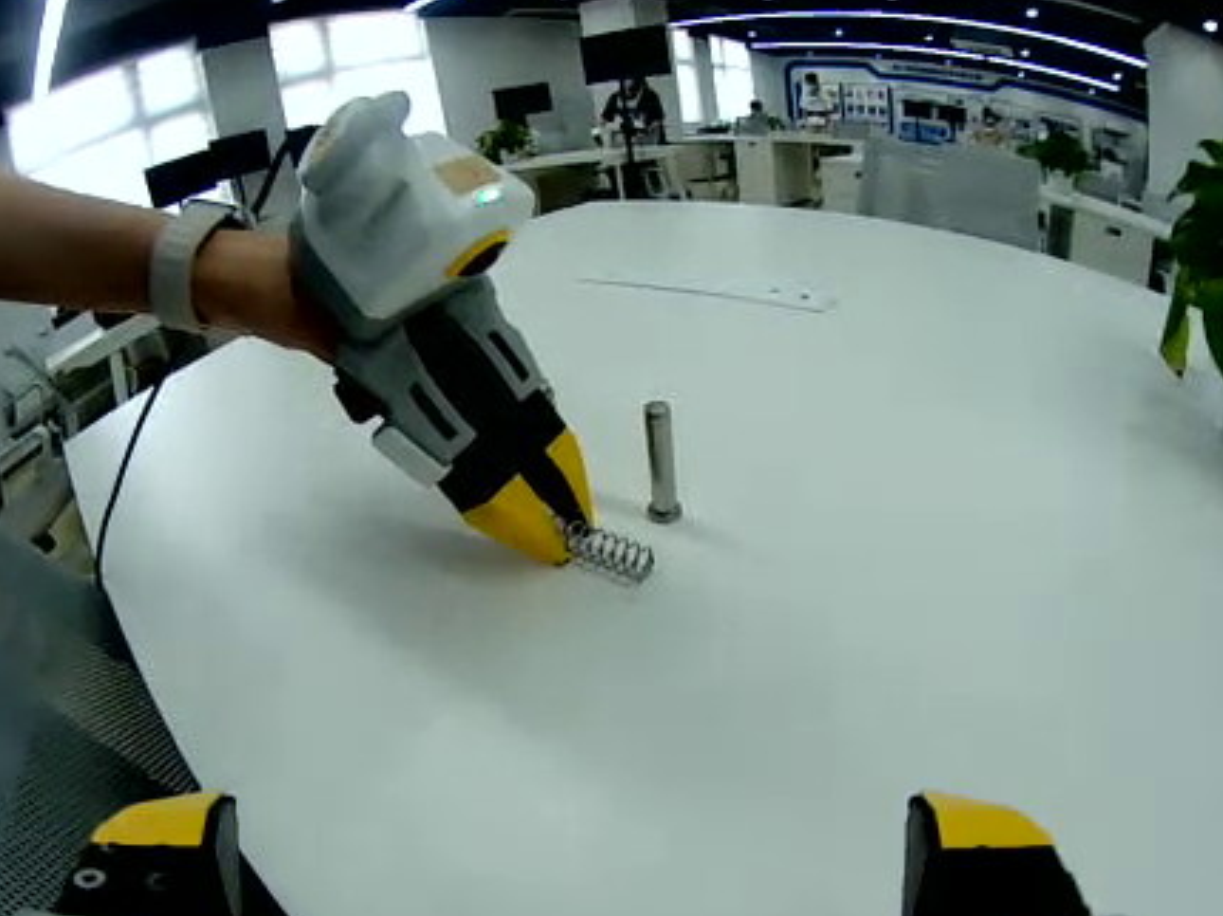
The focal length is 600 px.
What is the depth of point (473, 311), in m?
0.25
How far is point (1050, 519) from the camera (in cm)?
24.6
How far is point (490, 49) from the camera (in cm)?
446.5
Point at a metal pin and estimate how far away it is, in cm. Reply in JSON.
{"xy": [661, 448], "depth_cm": 26.9}
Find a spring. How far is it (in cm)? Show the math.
Position in the image: (624, 558)
Edges: (567, 535), (649, 568)
Size in the image = sqrt((649 - 567)**2 + (568 - 535)**2) = 88 px
True size ~ 4.1 cm
Depth = focal length * true size / size in the image = 600 * 4.1 / 88 = 28.0 cm
